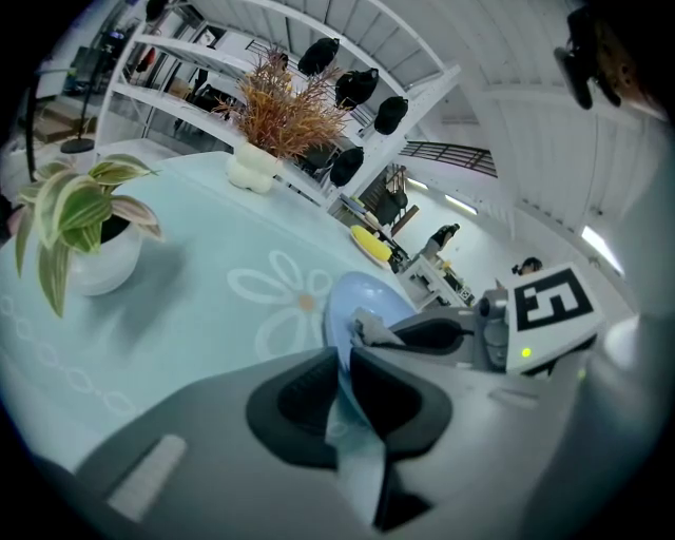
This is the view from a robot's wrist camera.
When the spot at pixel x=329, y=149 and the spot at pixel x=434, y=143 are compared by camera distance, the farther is the spot at pixel x=434, y=143.
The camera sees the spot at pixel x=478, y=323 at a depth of five inches.
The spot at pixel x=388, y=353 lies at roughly four inches from the camera.
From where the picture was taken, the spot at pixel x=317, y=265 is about ten inches away.
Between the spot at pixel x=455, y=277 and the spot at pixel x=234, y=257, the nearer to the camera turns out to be the spot at pixel x=234, y=257.
